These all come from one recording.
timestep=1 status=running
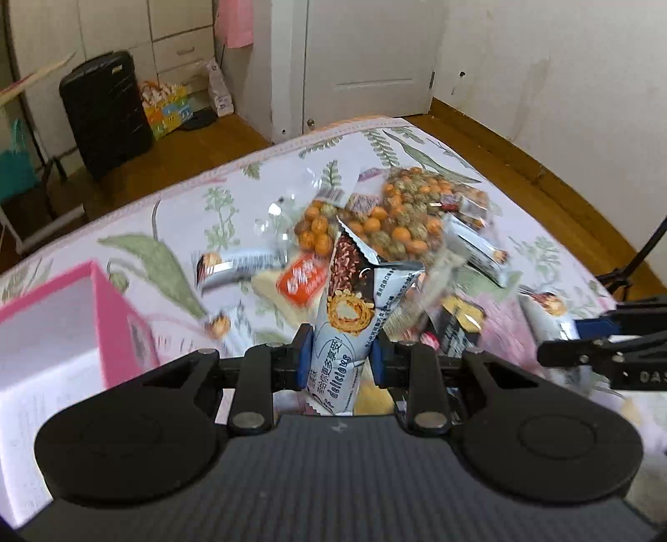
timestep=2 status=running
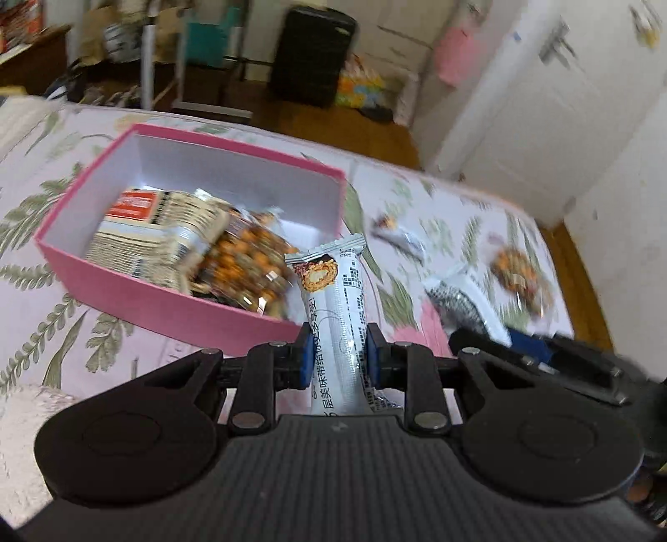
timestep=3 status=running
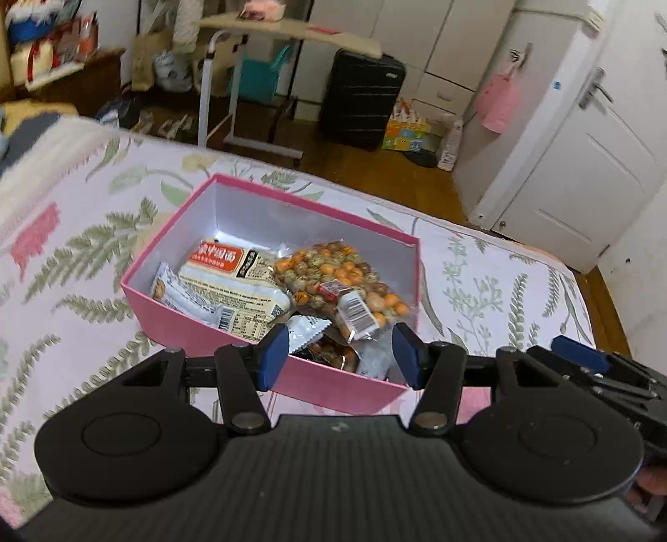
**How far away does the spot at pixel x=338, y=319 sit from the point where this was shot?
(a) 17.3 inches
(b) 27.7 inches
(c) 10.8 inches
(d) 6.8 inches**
c

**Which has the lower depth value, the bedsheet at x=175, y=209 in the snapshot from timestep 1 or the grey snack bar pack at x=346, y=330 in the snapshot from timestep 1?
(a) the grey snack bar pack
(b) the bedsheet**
a

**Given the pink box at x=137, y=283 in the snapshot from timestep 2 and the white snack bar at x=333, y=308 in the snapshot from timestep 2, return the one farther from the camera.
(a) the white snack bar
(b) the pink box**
b

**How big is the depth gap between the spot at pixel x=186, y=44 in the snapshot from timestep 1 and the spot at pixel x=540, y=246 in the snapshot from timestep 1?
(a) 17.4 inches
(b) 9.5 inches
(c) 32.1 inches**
c

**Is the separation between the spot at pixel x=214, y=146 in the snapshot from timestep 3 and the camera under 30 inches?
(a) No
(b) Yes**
a

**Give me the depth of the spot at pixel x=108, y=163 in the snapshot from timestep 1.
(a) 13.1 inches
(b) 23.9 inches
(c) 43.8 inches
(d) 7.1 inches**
c

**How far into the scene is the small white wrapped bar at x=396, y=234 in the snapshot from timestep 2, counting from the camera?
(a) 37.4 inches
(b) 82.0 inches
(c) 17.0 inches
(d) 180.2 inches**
c

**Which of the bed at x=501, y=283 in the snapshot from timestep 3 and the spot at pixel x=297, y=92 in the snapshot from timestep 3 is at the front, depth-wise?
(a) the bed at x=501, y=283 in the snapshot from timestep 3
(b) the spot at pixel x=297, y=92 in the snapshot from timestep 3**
a

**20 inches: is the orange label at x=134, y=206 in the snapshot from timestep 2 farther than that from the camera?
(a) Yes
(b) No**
b

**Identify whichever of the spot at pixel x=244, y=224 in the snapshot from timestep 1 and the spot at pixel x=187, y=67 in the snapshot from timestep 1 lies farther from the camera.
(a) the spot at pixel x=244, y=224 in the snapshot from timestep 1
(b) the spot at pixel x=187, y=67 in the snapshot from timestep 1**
b

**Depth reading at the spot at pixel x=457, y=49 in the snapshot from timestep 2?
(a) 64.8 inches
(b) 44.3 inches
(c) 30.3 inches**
b

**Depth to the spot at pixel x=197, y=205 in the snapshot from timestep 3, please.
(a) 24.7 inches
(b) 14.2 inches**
b

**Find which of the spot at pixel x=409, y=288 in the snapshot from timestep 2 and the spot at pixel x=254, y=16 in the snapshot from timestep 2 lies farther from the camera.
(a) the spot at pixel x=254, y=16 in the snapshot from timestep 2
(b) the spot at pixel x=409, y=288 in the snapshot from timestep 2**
a

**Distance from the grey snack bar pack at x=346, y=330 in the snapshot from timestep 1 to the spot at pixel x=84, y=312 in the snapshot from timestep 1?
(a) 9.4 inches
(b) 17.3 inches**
a

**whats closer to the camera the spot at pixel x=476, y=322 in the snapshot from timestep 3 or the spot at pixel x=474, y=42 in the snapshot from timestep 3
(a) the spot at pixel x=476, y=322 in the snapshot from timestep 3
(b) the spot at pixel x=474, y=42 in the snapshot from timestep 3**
a

